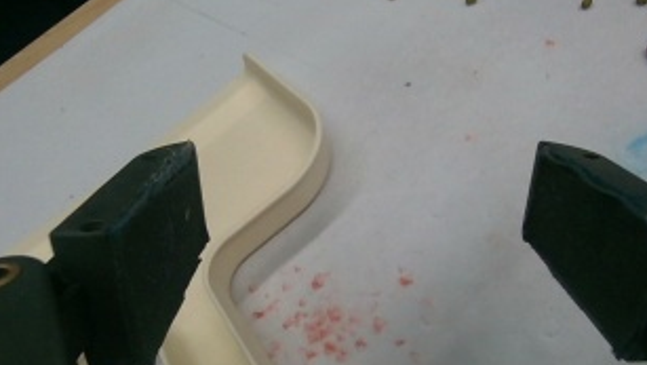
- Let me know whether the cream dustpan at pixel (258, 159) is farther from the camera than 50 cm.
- No
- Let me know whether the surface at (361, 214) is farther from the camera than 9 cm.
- Yes
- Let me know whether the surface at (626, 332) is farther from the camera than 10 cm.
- No
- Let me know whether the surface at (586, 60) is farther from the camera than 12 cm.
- Yes
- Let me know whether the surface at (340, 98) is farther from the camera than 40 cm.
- No
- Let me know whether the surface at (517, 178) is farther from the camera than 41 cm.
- No
